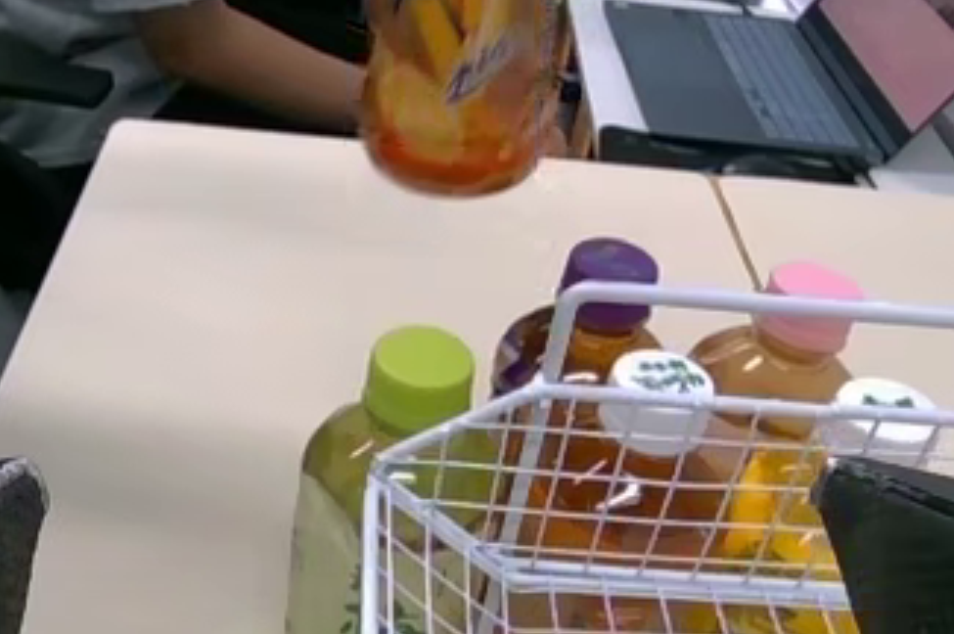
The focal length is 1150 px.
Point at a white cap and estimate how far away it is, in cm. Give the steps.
Location: (661, 432)
Edges: (641, 454), (672, 353)
Span in the image = √((672 - 641)² + (454 - 353)²) = 106 px
Physical span ≈ 3.1 cm
Depth = focal length × physical span / span in the image = 1150 × 3.1 / 106 = 33.6 cm
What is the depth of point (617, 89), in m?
1.212
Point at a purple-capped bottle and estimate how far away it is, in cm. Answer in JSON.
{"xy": [612, 330], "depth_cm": 37.4}
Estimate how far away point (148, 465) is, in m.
0.504
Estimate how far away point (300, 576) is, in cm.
37.3
